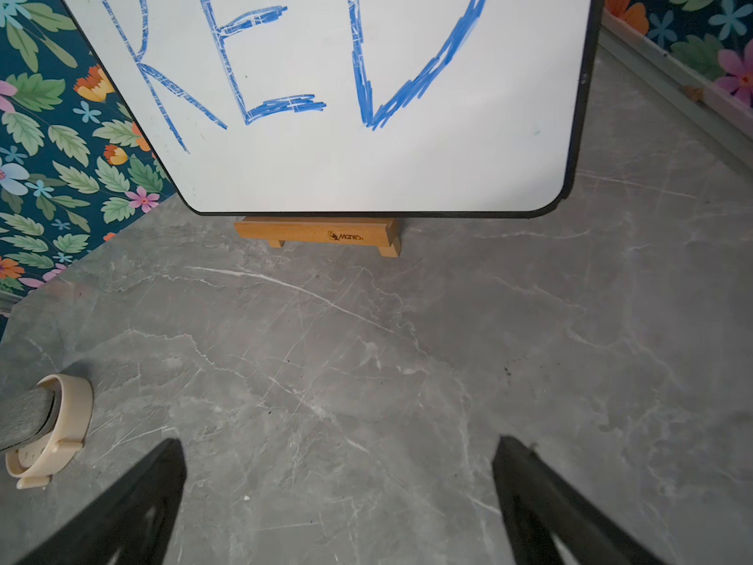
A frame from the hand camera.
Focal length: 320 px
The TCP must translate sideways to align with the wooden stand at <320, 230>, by 1.2 cm left.
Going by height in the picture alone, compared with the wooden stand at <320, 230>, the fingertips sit lower.
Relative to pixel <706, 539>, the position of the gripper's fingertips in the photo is higher.
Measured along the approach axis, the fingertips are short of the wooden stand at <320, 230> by 23.4 cm.
